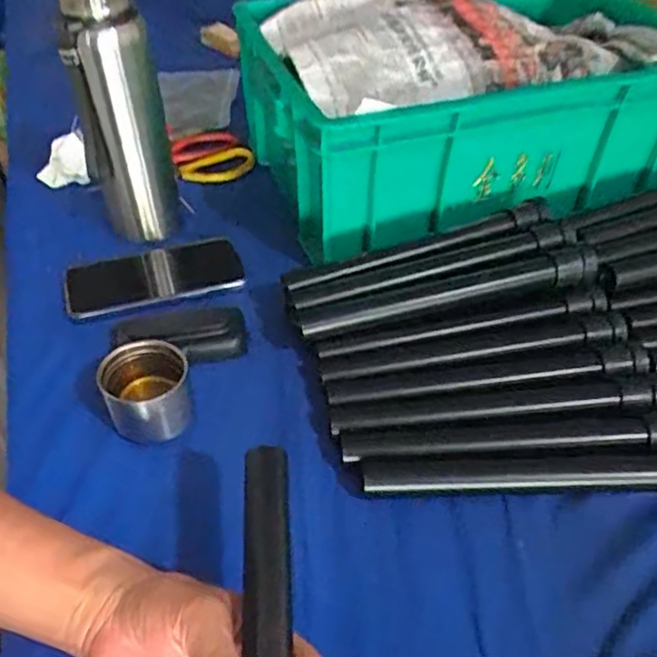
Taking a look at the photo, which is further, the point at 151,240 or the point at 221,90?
the point at 221,90

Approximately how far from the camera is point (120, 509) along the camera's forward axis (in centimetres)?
43.8

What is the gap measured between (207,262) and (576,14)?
48.6cm

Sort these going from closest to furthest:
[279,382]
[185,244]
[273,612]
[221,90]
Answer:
[273,612] → [279,382] → [185,244] → [221,90]

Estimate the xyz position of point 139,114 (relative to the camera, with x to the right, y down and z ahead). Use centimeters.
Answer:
(-16.9, -18.3, 58.3)

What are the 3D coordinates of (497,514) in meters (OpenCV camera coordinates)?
(0.112, 0.125, 0.401)

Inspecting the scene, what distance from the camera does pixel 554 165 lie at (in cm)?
62.4

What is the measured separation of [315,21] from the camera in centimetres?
68.9

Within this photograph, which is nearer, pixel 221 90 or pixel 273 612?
pixel 273 612

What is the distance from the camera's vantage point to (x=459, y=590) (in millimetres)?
372

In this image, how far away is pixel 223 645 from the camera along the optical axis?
258mm

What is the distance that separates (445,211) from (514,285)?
120mm

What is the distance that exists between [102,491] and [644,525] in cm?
38.0

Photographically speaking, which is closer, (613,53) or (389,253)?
(389,253)

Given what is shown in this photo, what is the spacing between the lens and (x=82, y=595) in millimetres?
307

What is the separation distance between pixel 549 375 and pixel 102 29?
43.9 centimetres

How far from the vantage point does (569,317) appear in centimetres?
52.9

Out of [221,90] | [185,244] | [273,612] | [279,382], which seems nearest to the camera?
[273,612]

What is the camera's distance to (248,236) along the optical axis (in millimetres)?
674

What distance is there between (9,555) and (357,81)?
46.6 cm

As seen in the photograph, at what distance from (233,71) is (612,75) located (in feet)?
1.604

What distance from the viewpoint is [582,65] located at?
0.655 m

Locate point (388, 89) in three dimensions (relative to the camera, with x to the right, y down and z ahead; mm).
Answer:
(51, -203, 589)
